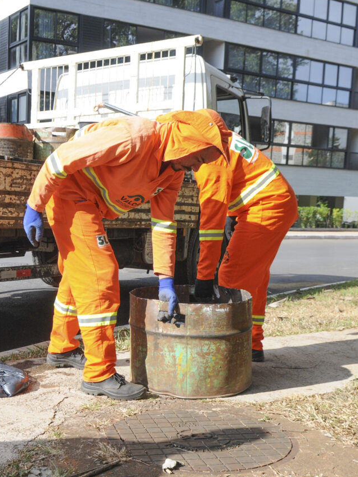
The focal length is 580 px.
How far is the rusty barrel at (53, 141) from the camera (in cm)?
519.9
